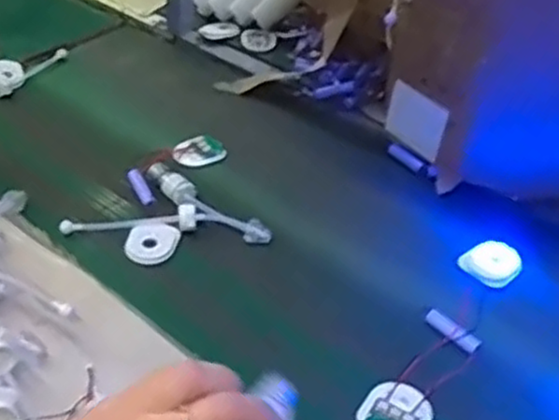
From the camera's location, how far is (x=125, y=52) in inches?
41.00

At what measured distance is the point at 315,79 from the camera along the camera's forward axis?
3.207ft

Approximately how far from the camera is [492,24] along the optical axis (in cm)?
75.8

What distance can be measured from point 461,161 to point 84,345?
1.473 ft

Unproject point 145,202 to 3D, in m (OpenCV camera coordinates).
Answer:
(-0.144, -0.008, 0.783)

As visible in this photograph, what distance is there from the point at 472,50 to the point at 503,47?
0.102 ft

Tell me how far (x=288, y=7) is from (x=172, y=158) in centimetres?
37.9

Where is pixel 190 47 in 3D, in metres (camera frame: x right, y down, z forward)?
(-0.131, -0.239, 1.064)

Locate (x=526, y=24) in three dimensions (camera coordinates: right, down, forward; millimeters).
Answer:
(241, -183, 745)

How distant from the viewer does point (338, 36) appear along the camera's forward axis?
3.178 feet

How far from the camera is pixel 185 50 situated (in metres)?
1.059

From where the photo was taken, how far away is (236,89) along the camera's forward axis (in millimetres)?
984

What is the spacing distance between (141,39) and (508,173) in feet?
1.840

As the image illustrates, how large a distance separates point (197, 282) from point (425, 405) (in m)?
0.235

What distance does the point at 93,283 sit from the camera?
676 millimetres

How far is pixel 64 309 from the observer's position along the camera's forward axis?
23.77 inches

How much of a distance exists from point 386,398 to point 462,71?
1.195ft

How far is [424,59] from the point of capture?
2.691 feet
